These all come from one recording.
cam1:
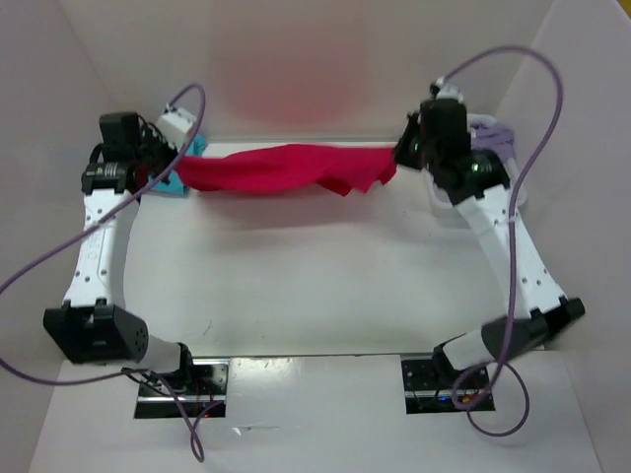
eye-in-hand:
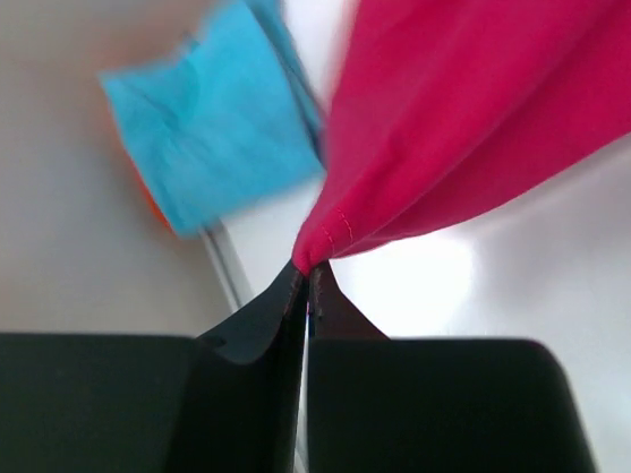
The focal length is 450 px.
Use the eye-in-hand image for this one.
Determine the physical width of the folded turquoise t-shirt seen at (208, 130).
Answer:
~20.9 cm
